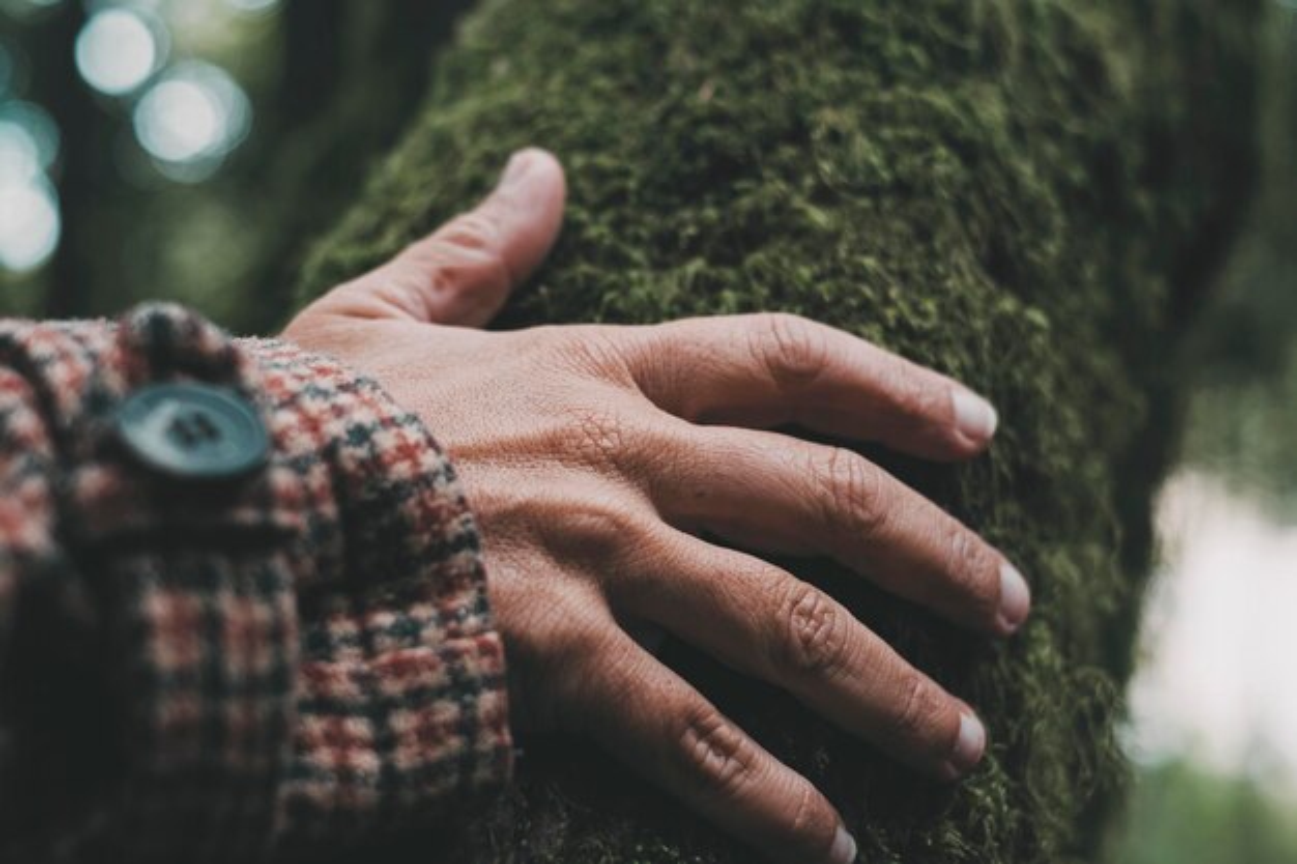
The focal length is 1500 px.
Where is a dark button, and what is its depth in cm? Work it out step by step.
Pixel: (193, 432)
Endpoints: (117, 417), (268, 446)
Size in pixels = √((268 - 117)² + (446 - 417)²) = 154 px
True size ≈ 2.7 cm
Depth = focal length · true size / size in pixels = 1500 · 2.7 / 154 = 26.3 cm
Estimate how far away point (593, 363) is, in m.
0.353
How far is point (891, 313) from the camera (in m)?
0.386
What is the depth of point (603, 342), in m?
0.355
